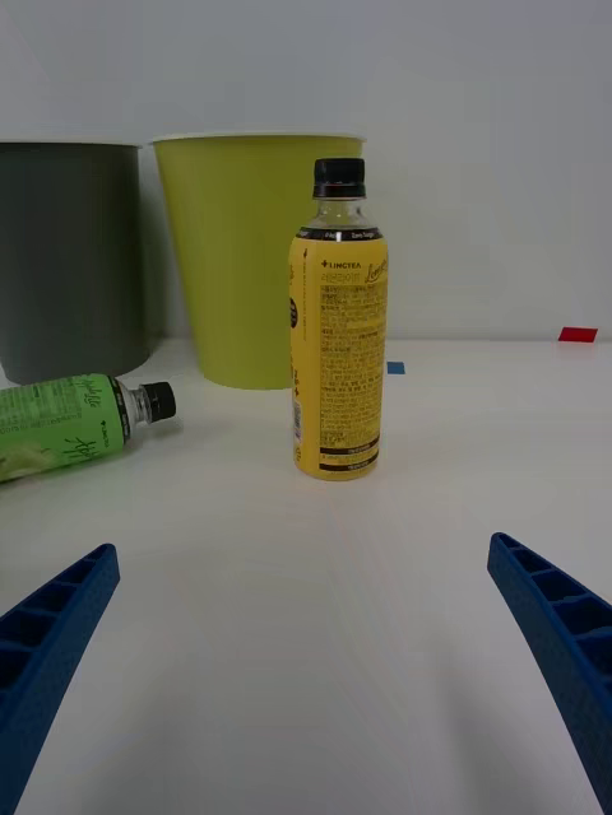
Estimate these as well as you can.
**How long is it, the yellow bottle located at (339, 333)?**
0.207 metres.

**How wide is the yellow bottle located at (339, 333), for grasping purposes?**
It's about 0.060 metres across.

